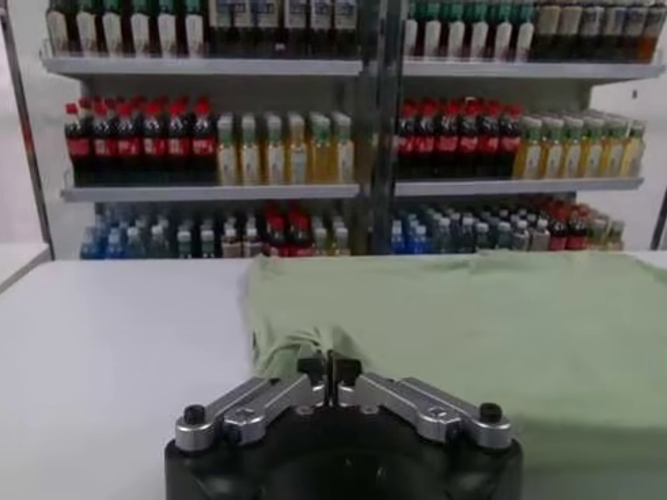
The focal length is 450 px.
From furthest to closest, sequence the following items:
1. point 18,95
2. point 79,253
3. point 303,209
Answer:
point 303,209 > point 79,253 > point 18,95

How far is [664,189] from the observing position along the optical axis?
159.9cm

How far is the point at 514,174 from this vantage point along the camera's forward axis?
1545mm

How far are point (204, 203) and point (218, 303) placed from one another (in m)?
1.21

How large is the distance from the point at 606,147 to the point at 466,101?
0.48 m

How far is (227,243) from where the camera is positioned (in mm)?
1412

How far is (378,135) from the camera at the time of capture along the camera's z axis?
1301mm

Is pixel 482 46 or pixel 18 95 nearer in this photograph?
pixel 18 95

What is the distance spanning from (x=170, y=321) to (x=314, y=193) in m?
1.00

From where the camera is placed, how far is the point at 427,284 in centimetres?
52.3

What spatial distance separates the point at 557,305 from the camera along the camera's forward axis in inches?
19.32

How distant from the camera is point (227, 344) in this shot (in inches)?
15.65

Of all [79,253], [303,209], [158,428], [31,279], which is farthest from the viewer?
[303,209]

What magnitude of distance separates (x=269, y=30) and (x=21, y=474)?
1300mm

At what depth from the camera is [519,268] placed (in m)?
0.58

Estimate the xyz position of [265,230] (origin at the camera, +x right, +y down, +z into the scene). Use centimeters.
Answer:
(-23.0, -6.6, 149.6)

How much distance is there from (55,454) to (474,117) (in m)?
1.46

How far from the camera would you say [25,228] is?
6.508 feet

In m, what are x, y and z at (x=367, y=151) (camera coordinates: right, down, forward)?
(0.098, -0.292, 1.350)

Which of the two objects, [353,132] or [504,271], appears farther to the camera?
[353,132]

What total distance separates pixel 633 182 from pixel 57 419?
70.12 inches

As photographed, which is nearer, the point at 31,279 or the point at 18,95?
the point at 31,279

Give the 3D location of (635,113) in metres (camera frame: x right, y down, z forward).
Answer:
(1.049, -0.475, 1.642)
